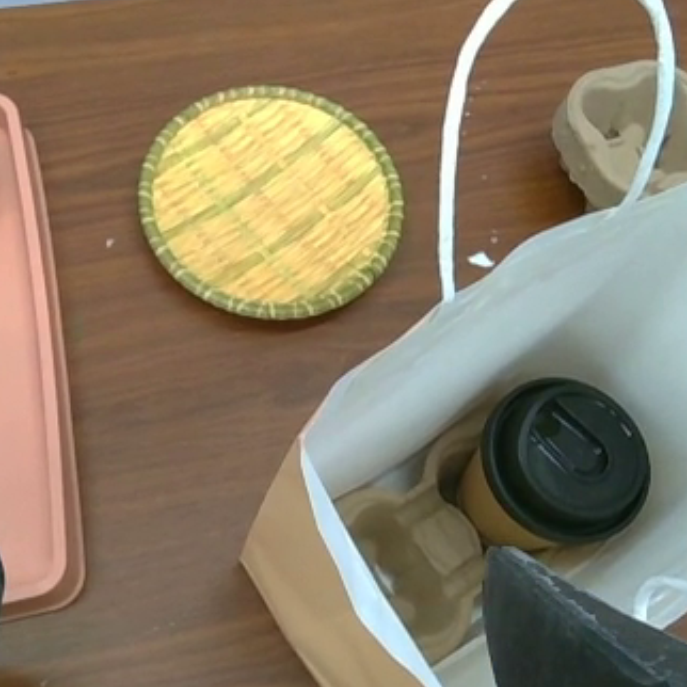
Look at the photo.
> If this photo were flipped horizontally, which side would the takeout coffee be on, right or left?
left
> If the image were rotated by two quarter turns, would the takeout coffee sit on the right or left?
left
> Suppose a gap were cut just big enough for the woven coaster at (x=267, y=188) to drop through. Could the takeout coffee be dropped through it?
yes
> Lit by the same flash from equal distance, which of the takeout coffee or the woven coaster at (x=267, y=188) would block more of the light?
the woven coaster
